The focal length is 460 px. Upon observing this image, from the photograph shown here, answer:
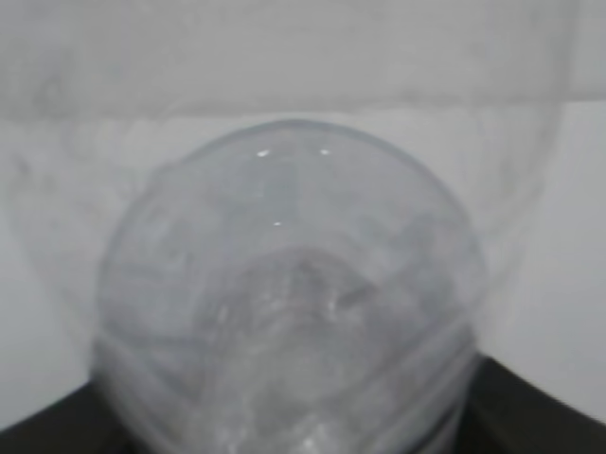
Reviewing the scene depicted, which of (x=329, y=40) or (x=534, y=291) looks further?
(x=329, y=40)

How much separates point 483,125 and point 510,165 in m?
0.048

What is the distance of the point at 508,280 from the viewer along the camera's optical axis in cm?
22.6

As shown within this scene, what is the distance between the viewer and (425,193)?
273 millimetres

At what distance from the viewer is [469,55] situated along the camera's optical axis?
0.336m

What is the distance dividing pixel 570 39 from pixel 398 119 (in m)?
0.131

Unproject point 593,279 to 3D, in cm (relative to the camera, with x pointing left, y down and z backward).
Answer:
(-13.8, 3.3, -22.4)

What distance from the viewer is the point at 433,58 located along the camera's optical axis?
0.336 metres

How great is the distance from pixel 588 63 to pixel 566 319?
0.222m

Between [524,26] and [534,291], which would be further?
[524,26]

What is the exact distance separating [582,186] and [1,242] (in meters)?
0.334

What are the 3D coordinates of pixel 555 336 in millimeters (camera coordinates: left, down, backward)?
(-108, 54, -201)

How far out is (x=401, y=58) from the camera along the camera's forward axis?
0.335m

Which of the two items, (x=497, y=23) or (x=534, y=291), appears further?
(x=497, y=23)

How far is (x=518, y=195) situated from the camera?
0.273 meters

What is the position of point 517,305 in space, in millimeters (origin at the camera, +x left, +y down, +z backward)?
(-97, 44, -214)

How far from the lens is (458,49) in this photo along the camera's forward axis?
333 millimetres

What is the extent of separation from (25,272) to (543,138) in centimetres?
32.4

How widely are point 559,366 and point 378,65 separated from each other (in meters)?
0.228

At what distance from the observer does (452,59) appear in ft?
1.104

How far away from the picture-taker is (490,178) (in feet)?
0.940
